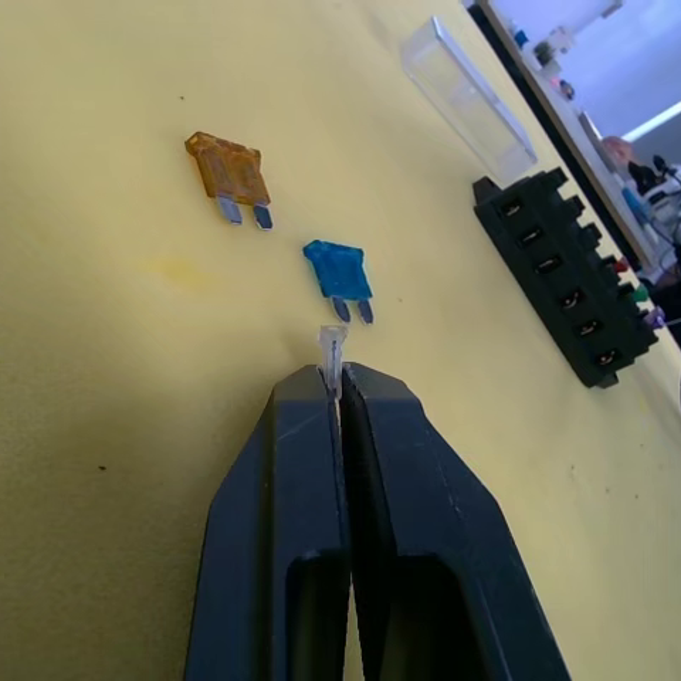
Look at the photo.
What's your best estimate of how long the black fuse box is in millimeters? Roughly is fine.
=> 104 mm
Can you estimate how far the amber fuse at <230, 168> is from the blue fuse at <338, 267> in millimeters? Roughly is fine.
=> 37 mm
camera to the blue fuse at <338, 267> distance pls
Give it in millimeters. Roughly is fine.
=> 145 mm
Can you tell how far the amber fuse at <230, 168> is from the camera in millimeters? Roughly is fine.
=> 130 mm
